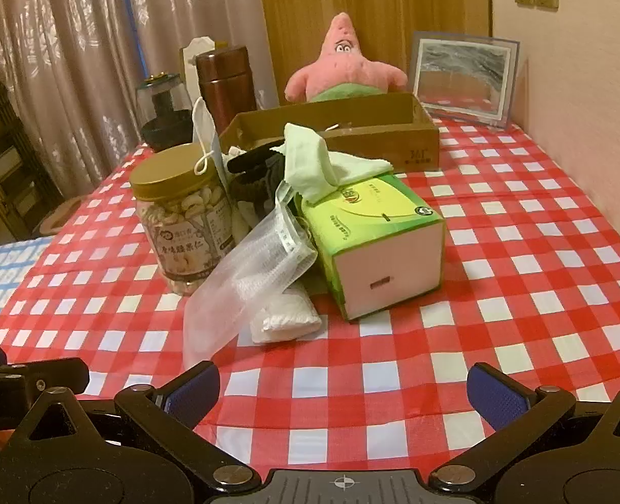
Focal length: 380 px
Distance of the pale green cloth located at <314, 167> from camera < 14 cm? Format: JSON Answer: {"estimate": false}
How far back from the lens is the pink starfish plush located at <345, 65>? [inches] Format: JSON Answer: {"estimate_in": 25.8}
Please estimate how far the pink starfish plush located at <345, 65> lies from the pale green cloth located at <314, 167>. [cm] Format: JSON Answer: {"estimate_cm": 43.8}
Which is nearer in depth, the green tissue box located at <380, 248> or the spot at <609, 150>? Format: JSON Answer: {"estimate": "green tissue box located at <380, 248>"}
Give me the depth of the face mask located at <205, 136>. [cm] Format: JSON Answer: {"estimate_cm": 33.7}
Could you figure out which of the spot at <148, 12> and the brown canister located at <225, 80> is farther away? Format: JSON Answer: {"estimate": "spot at <148, 12>"}
